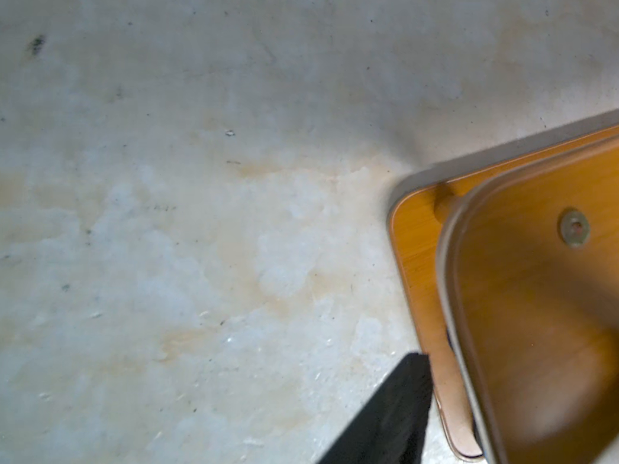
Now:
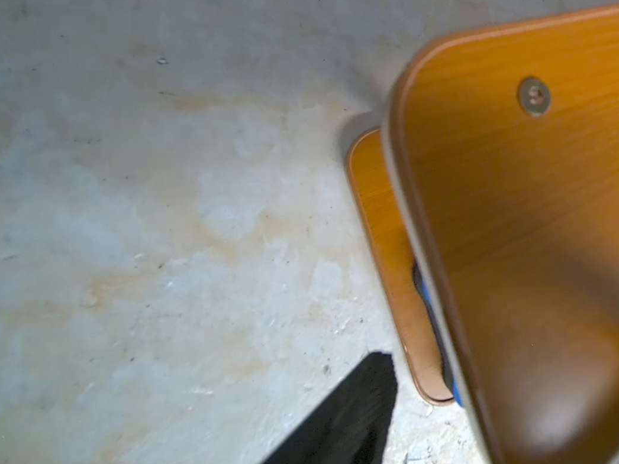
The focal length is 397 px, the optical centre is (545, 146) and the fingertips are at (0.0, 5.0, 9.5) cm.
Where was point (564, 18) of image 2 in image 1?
[602, 147]
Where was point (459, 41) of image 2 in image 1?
[508, 184]
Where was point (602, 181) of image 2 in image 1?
out of view
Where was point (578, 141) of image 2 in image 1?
[614, 264]
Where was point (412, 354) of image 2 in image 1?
[445, 410]
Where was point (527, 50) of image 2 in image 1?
[568, 183]
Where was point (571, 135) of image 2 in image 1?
[607, 259]
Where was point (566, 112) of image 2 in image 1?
[602, 238]
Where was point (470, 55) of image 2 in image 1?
[516, 196]
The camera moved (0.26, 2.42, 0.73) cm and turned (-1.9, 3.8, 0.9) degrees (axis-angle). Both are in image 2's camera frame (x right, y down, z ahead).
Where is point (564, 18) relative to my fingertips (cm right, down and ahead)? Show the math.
Same point in image 1: (602, 147)
Lens distortion: small
Without the rotation = (602, 147) rotated by (1.9, -3.8, -0.9) degrees = (575, 133)
Parallax in y = 133 − 18 = 115 px
Pixels from centre = 133 − 146 = -13 px
Depth = (focal length × move down − pixels from centre × move ahead) ÷ parallax = (397 × 2.42 − (-13) × 0.73) ÷ 115 = (960.74 − (-9.49)) ÷ 115 = 970.23 ÷ 115 = 8.4 cm
Right of the camera ≈ 0.4 cm
Down from the camera ≈ -2.5 cm
Offset = (right, down, depth) − fingertips = (0.4, -2.5, 8.4) − (0.0, 5.0, 9.5) = (0.4, -7.5, -1.1) cm
Between the fingers? no
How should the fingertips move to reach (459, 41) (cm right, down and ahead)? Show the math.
Same point in image 1: (508, 184)
Lens distortion: small
Without the rotation = (508, 184) rotated by (1.9, -3.8, -0.9) degrees = (482, 172)
Parallax in y = 172 − 41 = 131 px
Pixels from centre = 172 − 146 = 26 px
Depth = (focal length × move down − pixels from centre × move ahead) ÷ parallax = (397 × 2.42 − 26 × 0.73) ÷ 131 = (960.74 − 18.98) ÷ 131 = 941.76 ÷ 131 = 7.2 cm
Right of the camera = (x − centre x) × depth ÷ focal length = (459 − 545) × 7.2 ÷ 397 = -1.6 cm
Down from the camera = (y − centre y) × depth ÷ focal length = (41 − 146) × 7.2 ÷ 397 = -1.9 cm
Offset = (right, down, depth) − fingertips = (-1.6, -1.9, 7.2) − (0.0, 5.0, 9.5) = (-1.6, -6.9, -2.3) cm
Between the fingers? no
